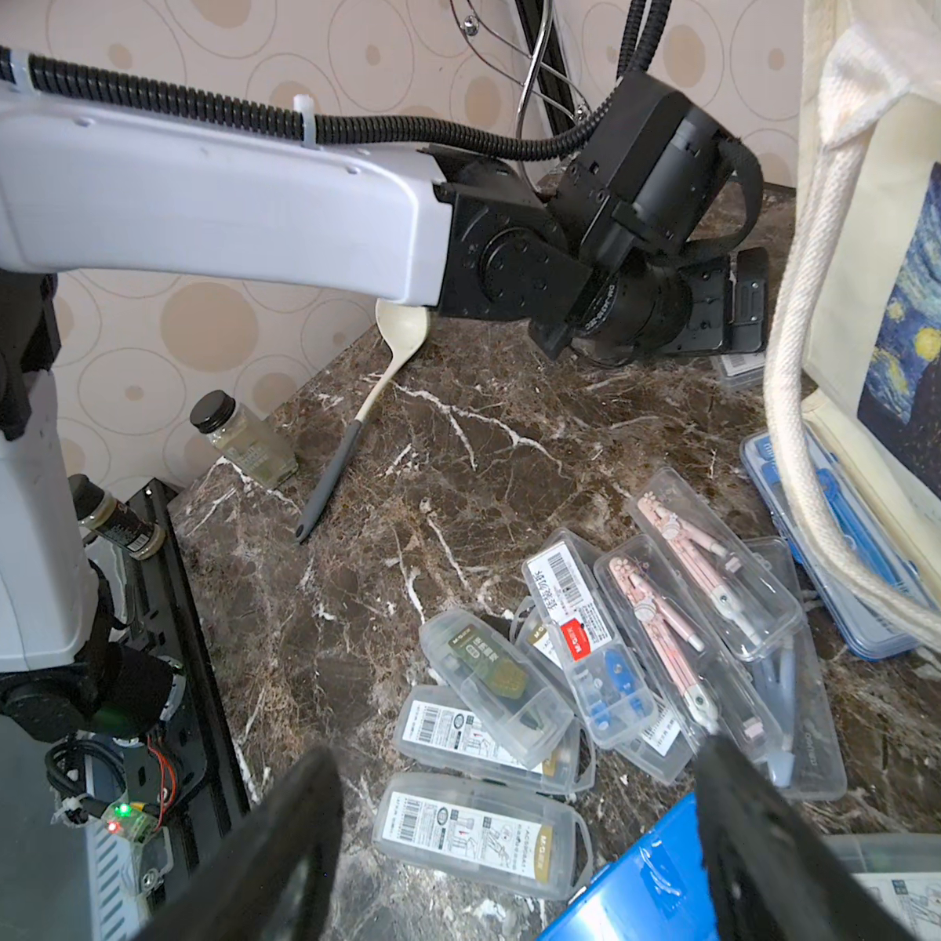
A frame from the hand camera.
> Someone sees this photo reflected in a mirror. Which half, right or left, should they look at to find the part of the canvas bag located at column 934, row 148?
Left
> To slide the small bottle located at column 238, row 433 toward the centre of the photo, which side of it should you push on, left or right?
Left
